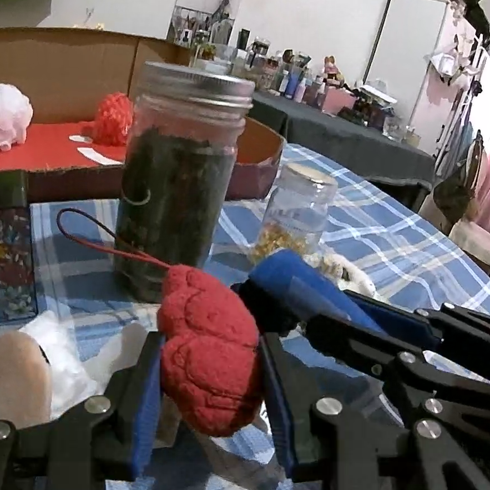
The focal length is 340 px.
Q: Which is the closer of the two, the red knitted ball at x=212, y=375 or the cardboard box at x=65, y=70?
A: red knitted ball
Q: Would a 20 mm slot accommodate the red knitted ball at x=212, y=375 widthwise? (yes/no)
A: No.
